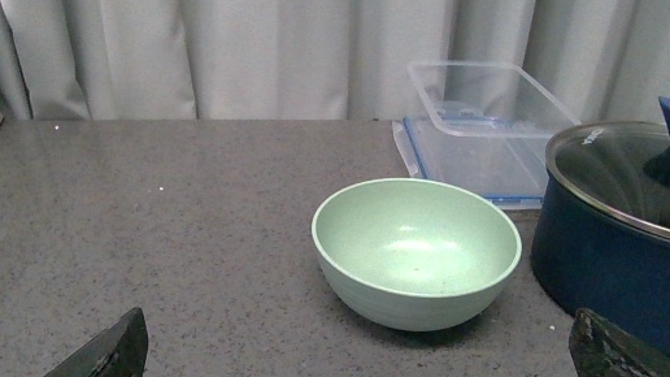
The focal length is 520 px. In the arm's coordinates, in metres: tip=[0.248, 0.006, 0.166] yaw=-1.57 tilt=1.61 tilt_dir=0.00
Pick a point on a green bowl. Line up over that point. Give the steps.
Green bowl: at (418, 254)
Spot straight below the gripper: below the image
Error right in the image ≈ 0.075 m
Error up in the image ≈ 0.259 m
Image right, in the arm's axes = (cos(yaw), sin(yaw)) = (cos(-1.57), sin(-1.57)) = (0.001, -1.000)
Image up, in the arm's axes = (-sin(yaw), cos(yaw)) = (1.000, 0.001)
Move = error right × image right + error up × image up = 0.075 × (0.001, -1.000) + 0.259 × (1.000, 0.001) = (0.259, -0.075) m
New position = tip + move = (0.248, 0.006) + (0.259, -0.075) = (0.507, -0.069) m
Distance to move = √(0.259² + (-0.075)²) = 0.270 m
Lined up before moving (within 0.02 m)? 0.270 ≥ 0.02, so no
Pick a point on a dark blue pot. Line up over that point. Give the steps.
Dark blue pot: at (652, 284)
Spot straight below the gripper: below the image
Error right in the image ≈ 0.196 m
Error up in the image ≈ 0.171 m
Image right, in the arm's axes = (cos(yaw), sin(yaw)) = (cos(-1.57), sin(-1.57)) = (0.001, -1.000)
Image up, in the arm's axes = (-sin(yaw), cos(yaw)) = (1.000, 0.001)
Move = error right × image right + error up × image up = 0.196 × (0.001, -1.000) + 0.171 × (1.000, 0.001) = (0.171, -0.196) m
New position = tip + move = (0.248, 0.006) + (0.171, -0.196) = (0.419, -0.190) m
Distance to move = √(0.171² + (-0.196)²) = 0.260 m
Lined up before moving (within 0.02 m)? 0.260 ≥ 0.02, so no
